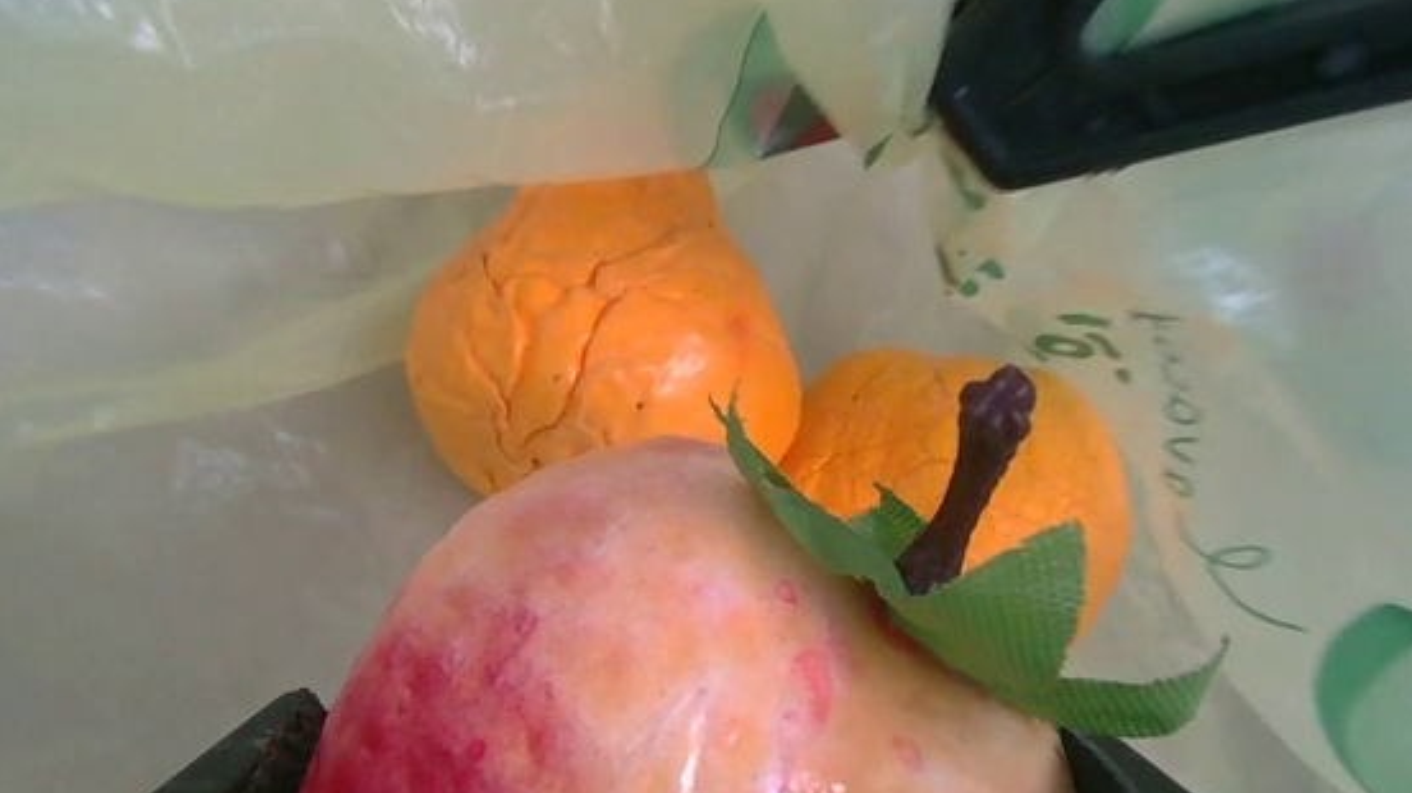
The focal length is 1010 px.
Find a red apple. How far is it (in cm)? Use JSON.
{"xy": [674, 750], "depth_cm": 6.4}
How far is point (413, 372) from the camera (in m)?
0.16
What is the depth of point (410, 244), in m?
0.22
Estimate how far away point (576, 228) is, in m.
0.16
